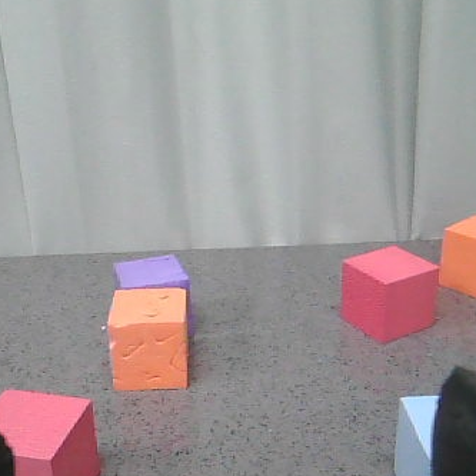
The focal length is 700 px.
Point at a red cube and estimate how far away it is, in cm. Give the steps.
Pixel: (388, 283)
Edges: (342, 294), (436, 294)
Size in pixels = 436 − 342 = 94 px
Physical size ≈ 8.3 cm
Depth = focal length × physical size ÷ size in pixels = 700 × 8.3 ÷ 94 = 61.8 cm
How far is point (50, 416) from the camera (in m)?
0.439
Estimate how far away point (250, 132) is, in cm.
77.6
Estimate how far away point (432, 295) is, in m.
0.628
